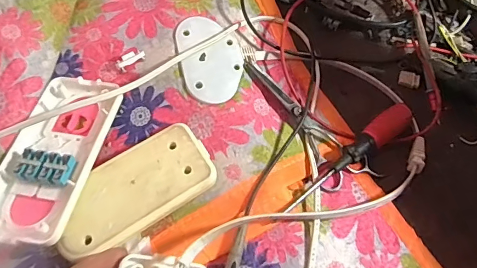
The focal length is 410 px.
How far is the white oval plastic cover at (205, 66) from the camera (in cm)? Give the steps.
Opposite edges: (209, 18), (209, 104)
Real size parallel to the image plane ≈ 7.4 cm
Size in the image = 104 - 18 = 86 px
Depth = focal length * real size / size in the image = 410 * 7.4 / 86 = 35.3 cm
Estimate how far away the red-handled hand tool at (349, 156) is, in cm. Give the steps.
Opposite edges: (283, 211), (412, 114)
Real size parallel to the image plane ≈ 13.7 cm
Size in the image = sqrt((412 - 283)^2 + (211 - 114)^2) = 161 px
Depth = focal length * real size / size in the image = 410 * 13.7 / 161 = 34.9 cm
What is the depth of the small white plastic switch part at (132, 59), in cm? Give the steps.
Opposite edges: (117, 68), (144, 51)
Real size parallel to the image plane ≈ 2.7 cm
Size in the image = sqrt((144 - 117)^2 + (68 - 51)^2) = 32 px
Depth = focal length * real size / size in the image = 410 * 2.7 / 32 = 34.6 cm
